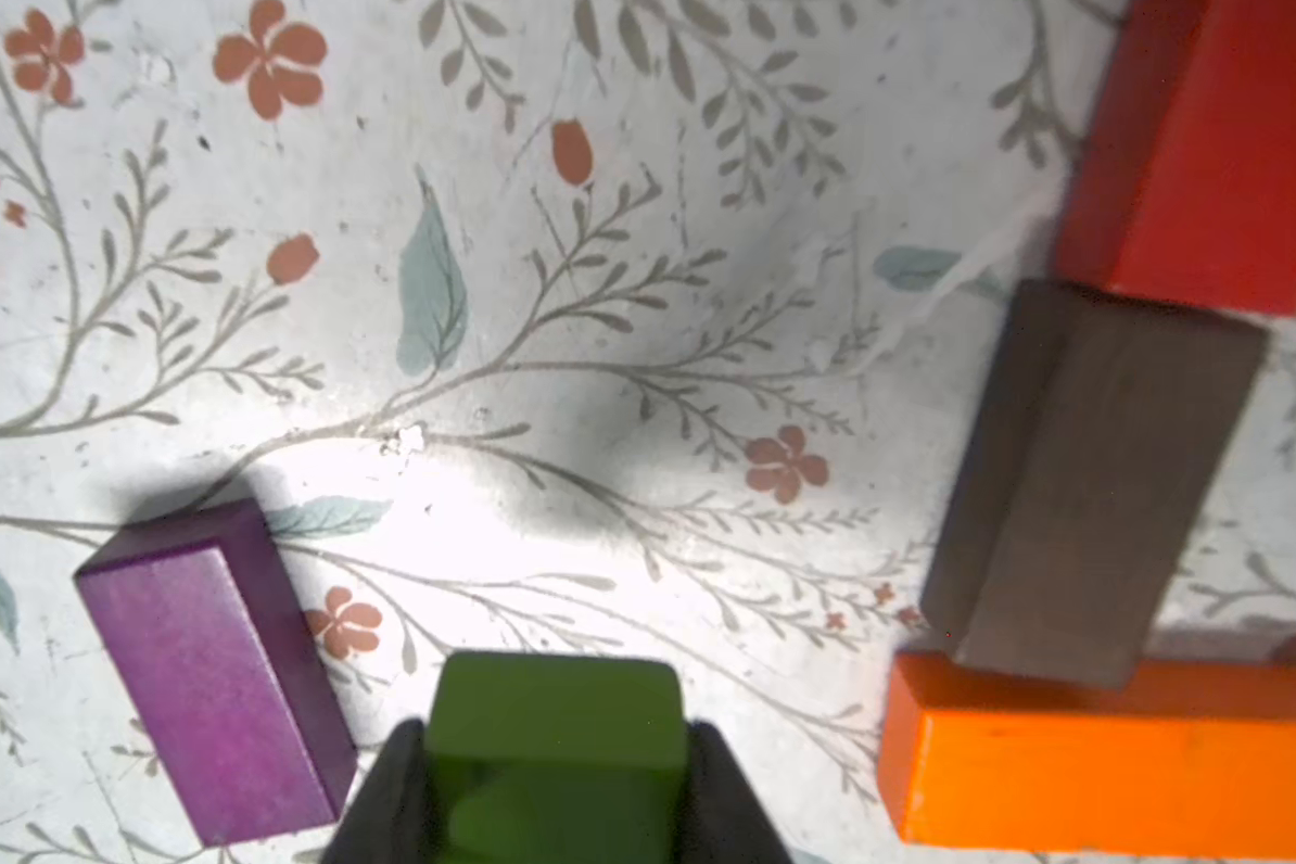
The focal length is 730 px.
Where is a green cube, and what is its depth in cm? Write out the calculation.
Pixel: (556, 746)
Edge pixels: (434, 789), (679, 803)
Size in the image = sqrt((679 - 434)^2 + (803 - 789)^2) = 245 px
True size ≈ 2.7 cm
Distance = focal length * true size / size in the image = 730 * 2.7 / 245 = 8.0 cm
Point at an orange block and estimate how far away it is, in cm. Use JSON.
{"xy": [1221, 759], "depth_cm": 12.7}
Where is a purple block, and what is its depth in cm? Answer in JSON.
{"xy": [187, 587], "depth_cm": 12.4}
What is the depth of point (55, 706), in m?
0.150
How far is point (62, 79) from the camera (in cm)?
11.5
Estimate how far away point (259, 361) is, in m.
0.127
